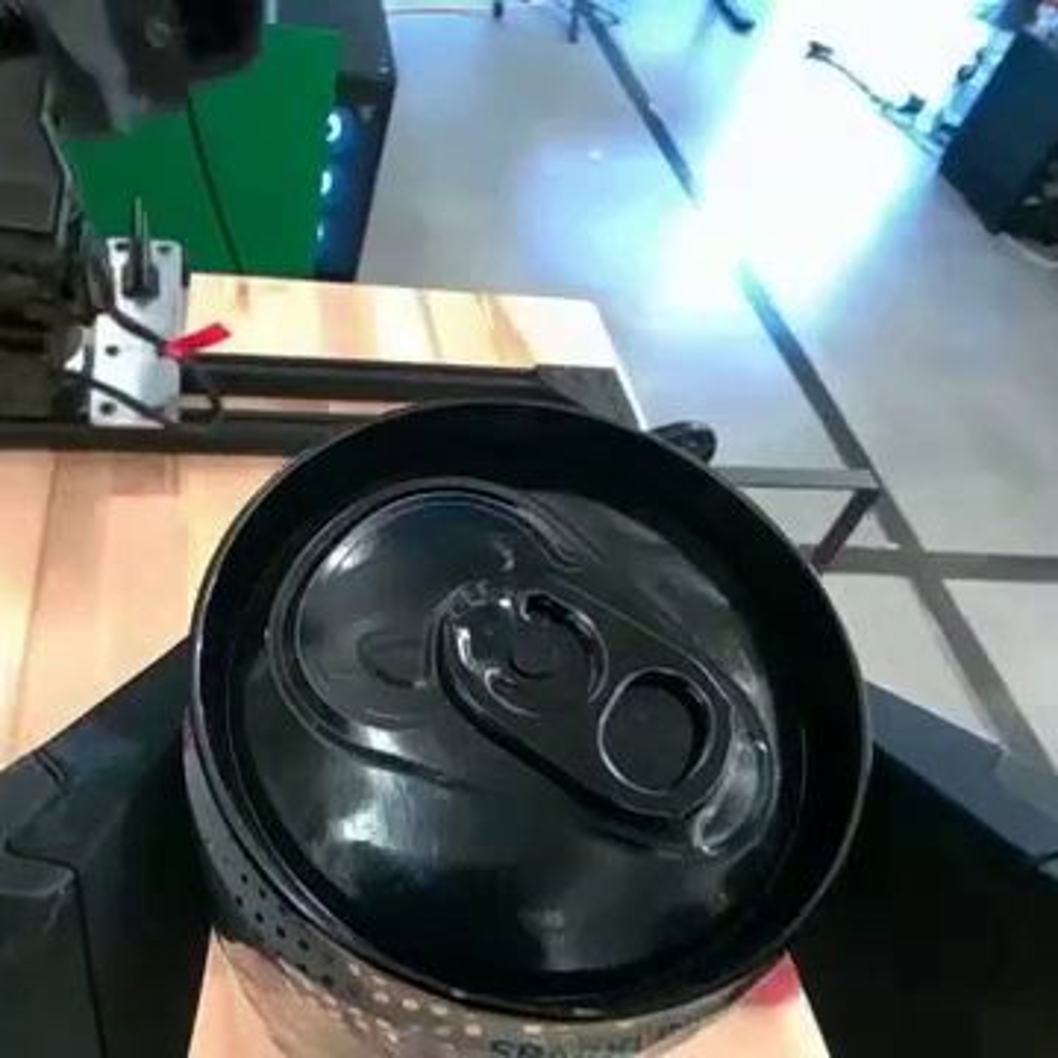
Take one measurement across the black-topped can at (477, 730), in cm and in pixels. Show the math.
True span: about 5.7 cm
Endpoints: (186, 730), (868, 730)
Span in the image = 868 - 186 = 682 px
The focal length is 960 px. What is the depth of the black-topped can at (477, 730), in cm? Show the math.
Depth = focal length * true span / span in the image = 960 * 5.7 / 682 = 8.0 cm
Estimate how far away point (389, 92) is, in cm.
183.8
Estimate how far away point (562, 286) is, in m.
2.40
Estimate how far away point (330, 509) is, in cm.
8.9
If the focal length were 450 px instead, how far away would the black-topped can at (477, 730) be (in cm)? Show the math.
Depth = focal length * true span / span in the image = 450 * 5.7 / 682 = 3.8 cm
